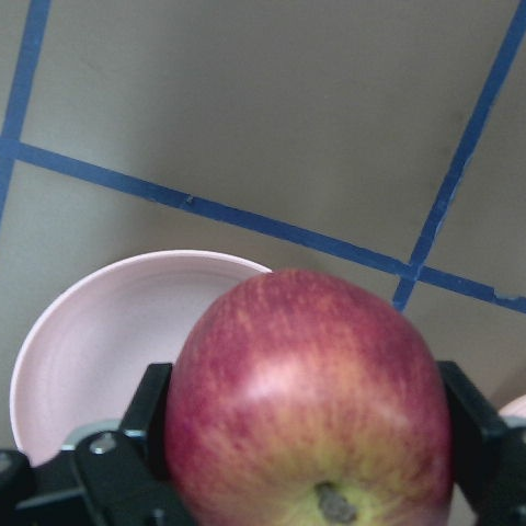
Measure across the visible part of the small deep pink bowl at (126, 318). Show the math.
True span ≈ 14.6 cm
Edge pixels: (13, 431), (197, 251)
Span in the image = √((197 - 13)² + (431 - 251)²) = 257 px
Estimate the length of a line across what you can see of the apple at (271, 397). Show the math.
True span ≈ 6.9 cm
Edge pixels: (168, 397), (444, 397)
Span in the image = 444 - 168 = 276 px
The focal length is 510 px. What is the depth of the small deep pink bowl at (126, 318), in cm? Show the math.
Distance = focal length × true span / span in the image = 510 × 14.6 / 257 = 29.0 cm
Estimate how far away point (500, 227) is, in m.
0.302
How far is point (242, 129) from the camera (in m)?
0.279
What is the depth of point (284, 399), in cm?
11.2
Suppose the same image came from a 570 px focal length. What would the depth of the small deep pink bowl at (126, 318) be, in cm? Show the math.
Distance = focal length × true span / span in the image = 570 × 14.6 / 257 = 32.4 cm
